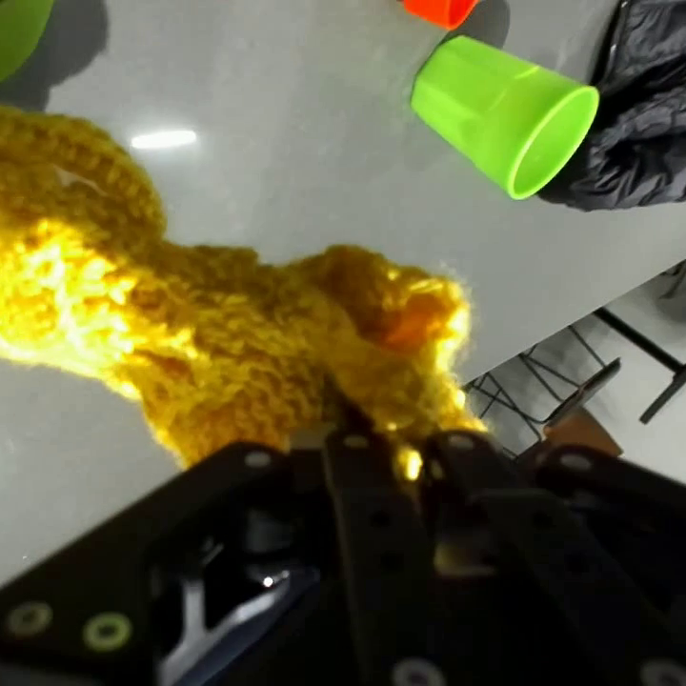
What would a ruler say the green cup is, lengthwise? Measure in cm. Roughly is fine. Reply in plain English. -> It's 13 cm long.
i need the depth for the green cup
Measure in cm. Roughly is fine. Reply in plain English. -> Around 47 cm.
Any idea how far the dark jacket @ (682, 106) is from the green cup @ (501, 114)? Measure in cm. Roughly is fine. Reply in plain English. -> My estimate is 39 cm.
